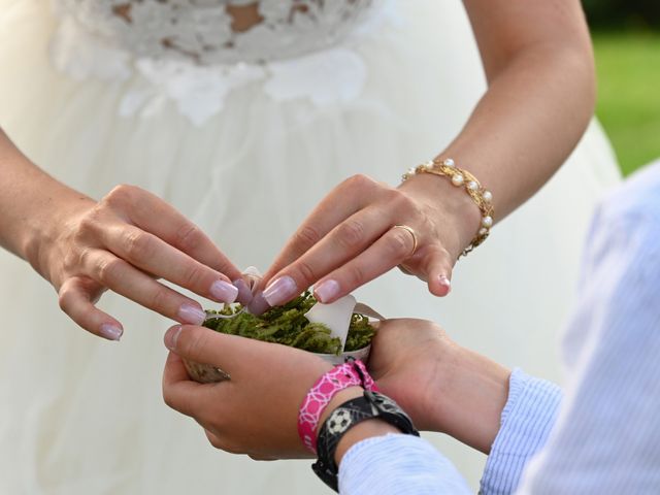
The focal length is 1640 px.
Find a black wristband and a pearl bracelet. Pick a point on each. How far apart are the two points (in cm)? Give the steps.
Black wristband: pixel (349, 422), depth ≈ 89.0 cm
Pearl bracelet: pixel (469, 189), depth ≈ 114.7 cm
Difference in the image plane ≈ 16.2 cm
Depth difference = 114.7 − 89.0 = 25.7 cm
Total distance = √(difference in the image plane² + depth difference²) = √(16.2² + 25.7²) = 30.4 cm
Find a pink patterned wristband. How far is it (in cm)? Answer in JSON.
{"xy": [326, 396], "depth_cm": 92.0}
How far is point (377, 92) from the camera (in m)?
1.325
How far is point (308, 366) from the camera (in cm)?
94.2
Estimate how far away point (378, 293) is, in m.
1.238
